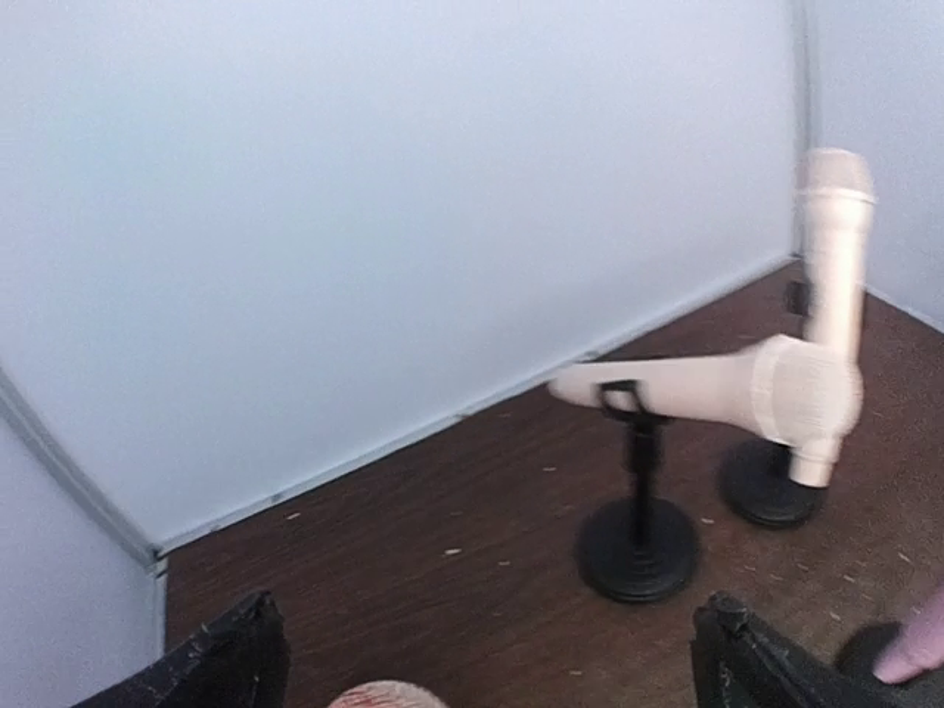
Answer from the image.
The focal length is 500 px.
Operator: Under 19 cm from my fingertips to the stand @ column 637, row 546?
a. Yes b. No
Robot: b. No
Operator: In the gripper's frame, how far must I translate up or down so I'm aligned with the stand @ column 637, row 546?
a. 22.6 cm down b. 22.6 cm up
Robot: a. 22.6 cm down
